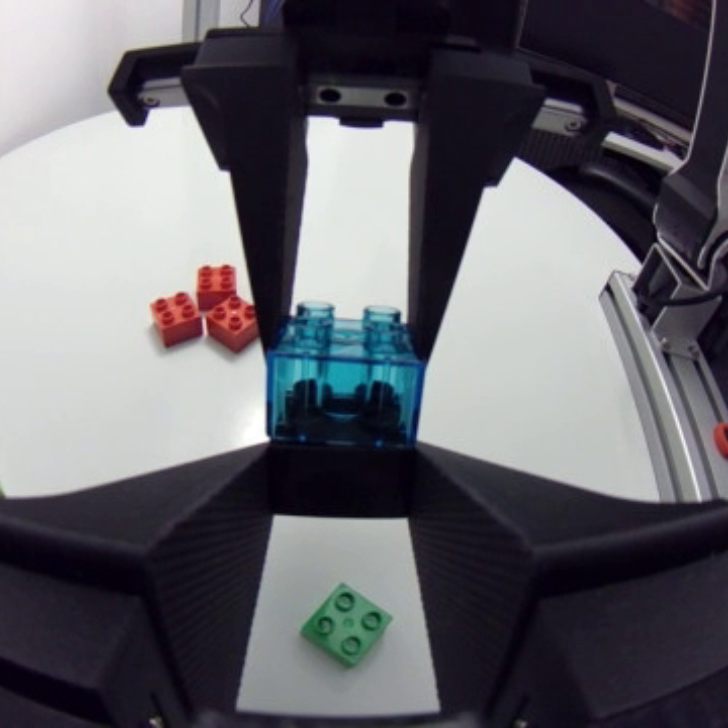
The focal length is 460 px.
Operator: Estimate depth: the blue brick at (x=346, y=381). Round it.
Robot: 10 cm
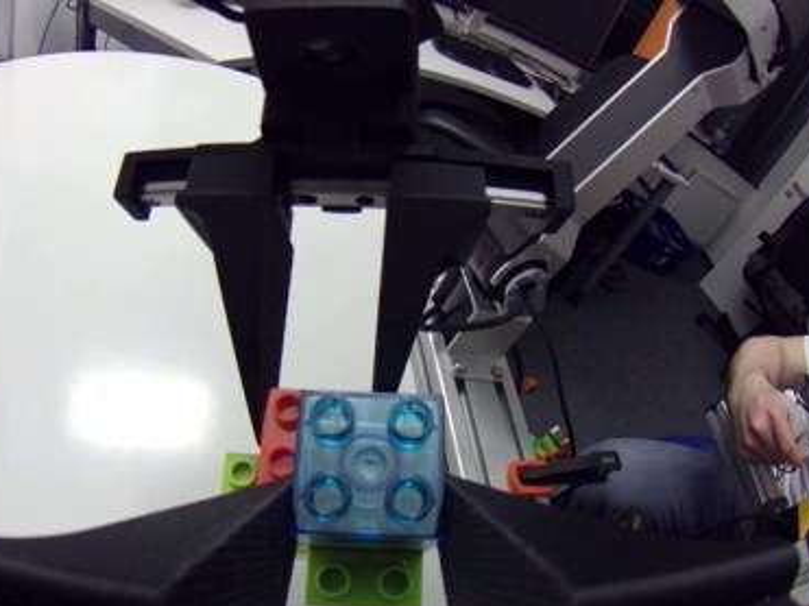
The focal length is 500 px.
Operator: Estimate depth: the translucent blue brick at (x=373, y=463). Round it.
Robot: 10 cm
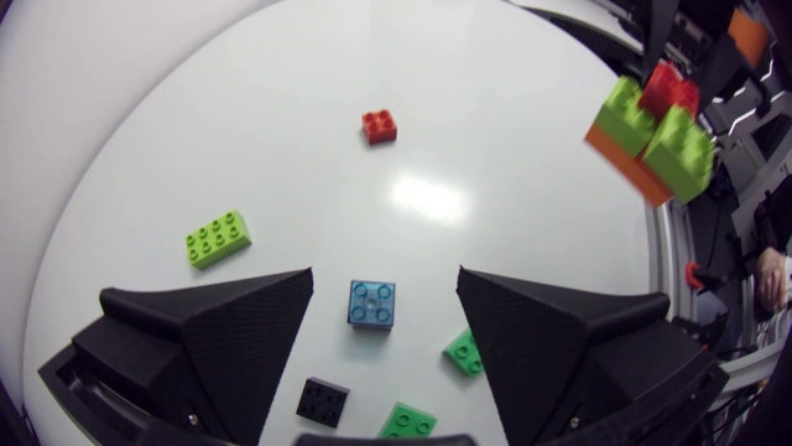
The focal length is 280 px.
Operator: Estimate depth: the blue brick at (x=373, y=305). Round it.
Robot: 18 cm
